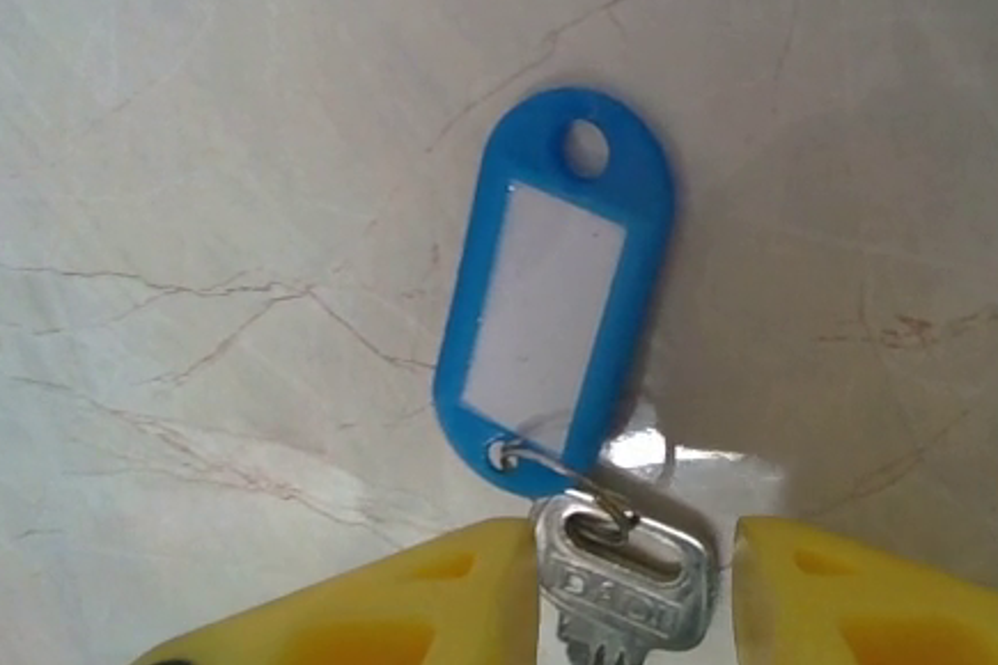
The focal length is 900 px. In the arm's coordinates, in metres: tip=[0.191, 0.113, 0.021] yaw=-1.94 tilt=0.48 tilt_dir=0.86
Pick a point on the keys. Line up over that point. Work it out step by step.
Keys: at (583, 404)
Going straight down, the gripper lands at: (676, 501)
Offset right in the image: about -0.011 m
Offset up in the image: about 0.012 m
Image right, in the arm's axes = (cos(yaw), sin(yaw)) = (cos(-1.94), sin(-1.94)) = (-0.361, -0.933)
Image up, in the arm's axes = (-sin(yaw), cos(yaw)) = (0.933, -0.361)
Move = offset right * image right + offset up * image up = -0.011 * (-0.361, -0.933) + 0.012 * (0.933, -0.361) = (0.015, 0.006) m
New position = tip + move = (0.191, 0.113) + (0.015, 0.006) = (0.206, 0.119) m
Length of the move = sqrt(0.015^2 + 0.006^2) = 0.016 m
Lined up before the move (within 0.02 m)? 0.016 < 0.02, so yes
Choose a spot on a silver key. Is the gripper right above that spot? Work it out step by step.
Silver key: at (625, 583)
Going straight down, the gripper lands at: (676, 501)
Offset right in the image: about -0.006 m
Offset up in the image: about -0.012 m
Image right, in the arm's axes = (cos(yaw), sin(yaw)) = (cos(-1.94), sin(-1.94)) = (-0.361, -0.933)
Image up, in the arm's axes = (-sin(yaw), cos(yaw)) = (0.933, -0.361)
Move = offset right * image right + offset up * image up = -0.006 * (-0.361, -0.933) + (-0.012) * (0.933, -0.361) = (-0.009, 0.010) m
New position = tip + move = (0.191, 0.113) + (-0.009, 0.010) = (0.182, 0.123) m
Length of the move = sqrt((-0.009)^2 + 0.010^2) = 0.013 m
Lined up (within 0.02 m)? 0.013 < 0.02, so yes
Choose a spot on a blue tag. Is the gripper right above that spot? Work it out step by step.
Blue tag: at (556, 278)
Going straight down, the gripper lands at: (676, 501)
Offset right in the image: about -0.013 m
Offset up in the image: about 0.026 m
Image right, in the arm's axes = (cos(yaw), sin(yaw)) = (cos(-1.94), sin(-1.94)) = (-0.361, -0.933)
Image up, in the arm's axes = (-sin(yaw), cos(yaw)) = (0.933, -0.361)
Move = offset right * image right + offset up * image up = -0.013 * (-0.361, -0.933) + 0.026 * (0.933, -0.361) = (0.029, 0.003) m
New position = tip + move = (0.191, 0.113) + (0.029, 0.003) = (0.220, 0.116) m
Length of the move = sqrt(0.029^2 + 0.003^2) = 0.029 m
Lined up (within 0.02 m)? 0.029 >= 0.02, so no
